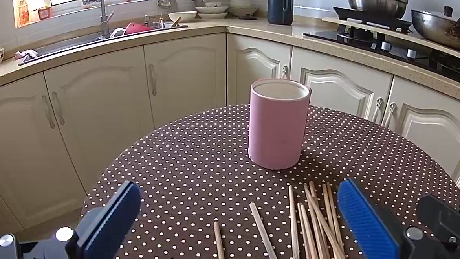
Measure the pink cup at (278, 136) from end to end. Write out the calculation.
Real size ≈ 13.6 cm
Edge pixels: (277, 169), (281, 79)
Size in pixels = √((281 - 277)² + (169 - 79)²) = 90 px
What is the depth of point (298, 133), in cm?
33.2
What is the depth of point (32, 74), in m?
0.64
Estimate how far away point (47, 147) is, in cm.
76.1
